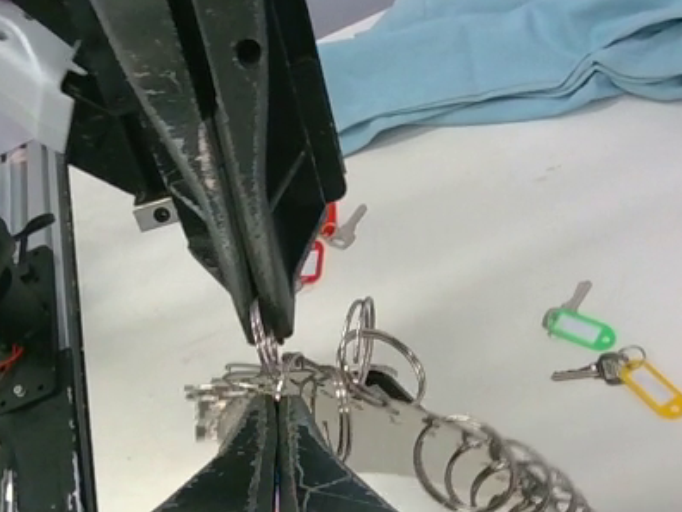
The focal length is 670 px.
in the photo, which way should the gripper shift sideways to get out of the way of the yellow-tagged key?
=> left
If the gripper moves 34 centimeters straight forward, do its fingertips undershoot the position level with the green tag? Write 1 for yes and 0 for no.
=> 0
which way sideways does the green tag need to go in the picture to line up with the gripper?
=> left
